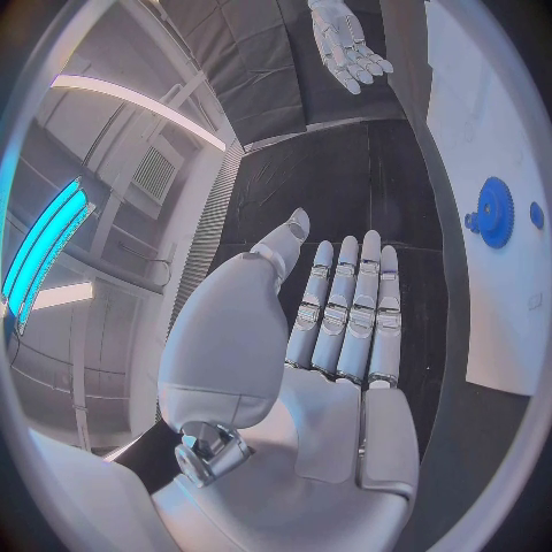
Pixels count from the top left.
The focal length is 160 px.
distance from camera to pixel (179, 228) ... 147 cm
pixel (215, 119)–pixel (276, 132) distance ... 189 cm
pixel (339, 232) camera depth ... 72 cm
